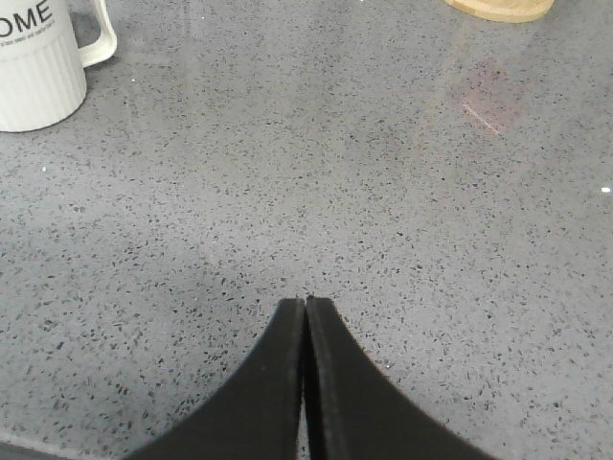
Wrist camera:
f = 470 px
Query: Which one is less deep in the scene, point (453, 63) or point (407, 314)?
Result: point (407, 314)
Query: Checking: how far is point (253, 97) from my camera right now (centimetres)? No need to be exact.
Result: 34 centimetres
Query: Distance of point (75, 442) from the lens (centimetres)? No need to be exact.
Result: 20 centimetres
Query: In the actual world, point (281, 68) is how far from point (194, 301) (centimetres)? No need to be exact.
Result: 20 centimetres
